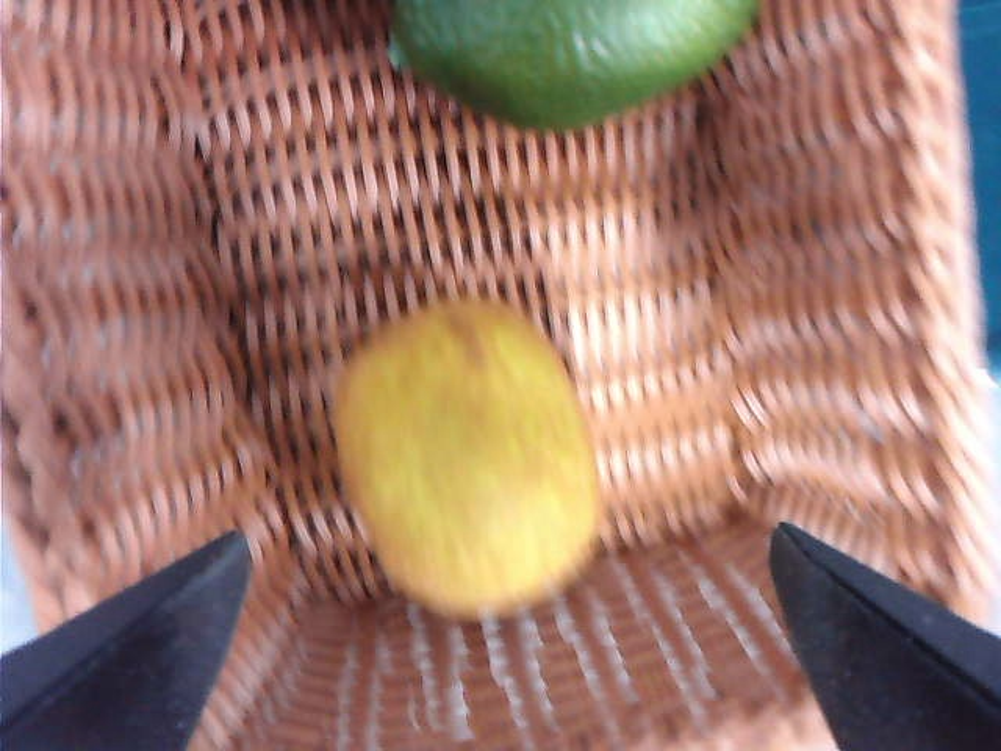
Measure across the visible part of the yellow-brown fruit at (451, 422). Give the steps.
Actual size ~ 6.8 cm
Opposite edges: (404, 318), (533, 601)
Apparent size = sqrt((533 - 404)**2 + (601 - 318)**2) = 311 px
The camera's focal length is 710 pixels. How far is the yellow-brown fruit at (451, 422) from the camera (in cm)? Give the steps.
Distance = focal length * actual size / apparent size = 710 * 6.8 / 311 = 15.5 cm
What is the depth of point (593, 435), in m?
0.20
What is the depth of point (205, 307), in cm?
17.6
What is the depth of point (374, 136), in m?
0.18
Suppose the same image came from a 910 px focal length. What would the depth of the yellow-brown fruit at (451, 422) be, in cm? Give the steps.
Distance = focal length * actual size / apparent size = 910 * 6.8 / 311 = 19.9 cm
